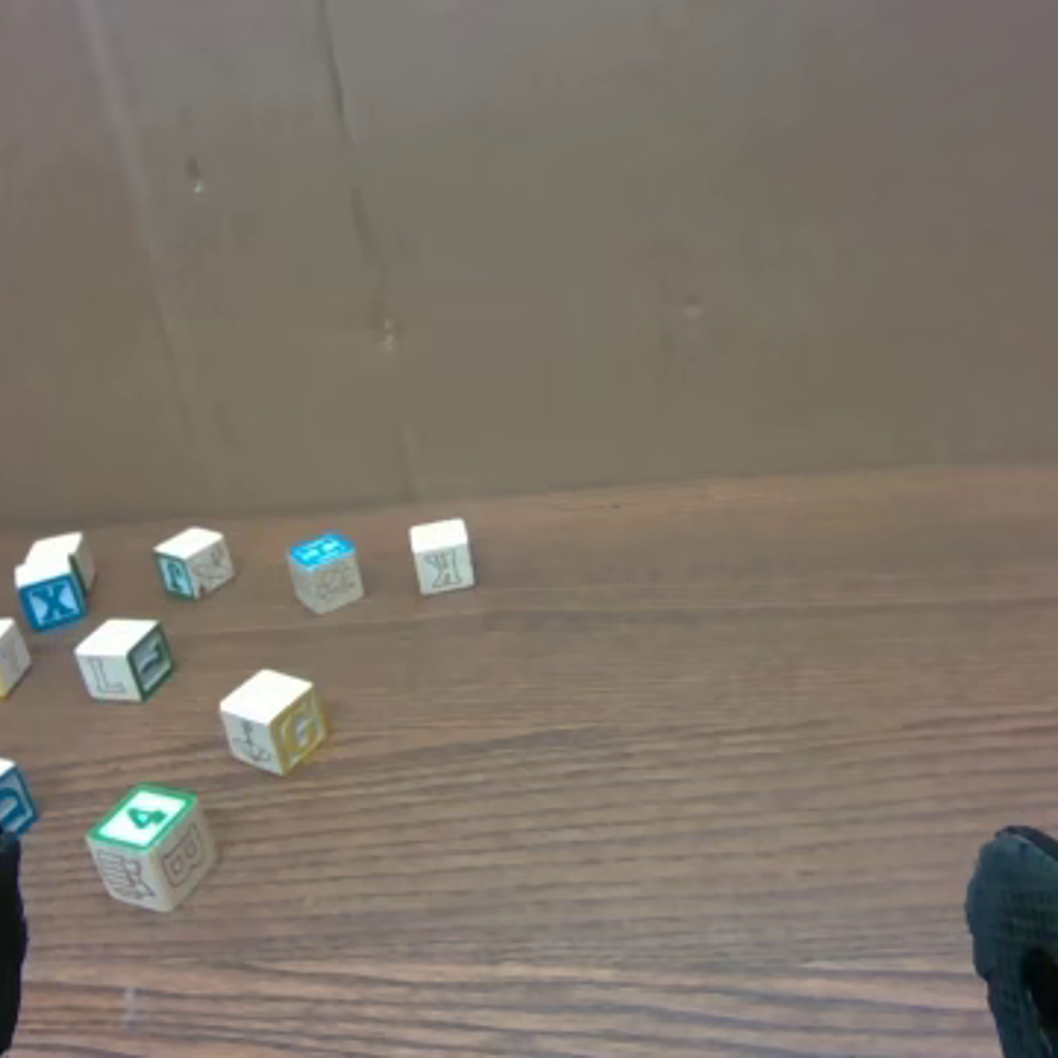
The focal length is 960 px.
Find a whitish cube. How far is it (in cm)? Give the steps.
Position in the image: (124, 656)
Edges: (77, 659), (171, 659)
Span in pixels = 171 - 77 = 94 px
Real span ≈ 4.4 cm
Depth = focal length × real span / span in pixels = 960 × 4.4 / 94 = 44.9 cm
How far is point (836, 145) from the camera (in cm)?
53.4
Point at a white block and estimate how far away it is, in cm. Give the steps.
Position in the image: (274, 721)
Edges: (236, 752), (313, 688)
Span in pixels = √((313 - 236)² + (752 - 688)²) = 100 px
Real span ≈ 4.4 cm
Depth = focal length × real span / span in pixels = 960 × 4.4 / 100 = 42.2 cm
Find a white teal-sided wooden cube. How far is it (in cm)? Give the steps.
Position in the image: (151, 839)
Edges: (108, 893), (198, 804)
Span in pixels = √((198 - 108)² + (893 - 804)²) = 127 px
Real span ≈ 4.6 cm
Depth = focal length × real span / span in pixels = 960 × 4.6 / 127 = 34.8 cm
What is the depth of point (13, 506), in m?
0.704
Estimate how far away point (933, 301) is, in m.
0.564
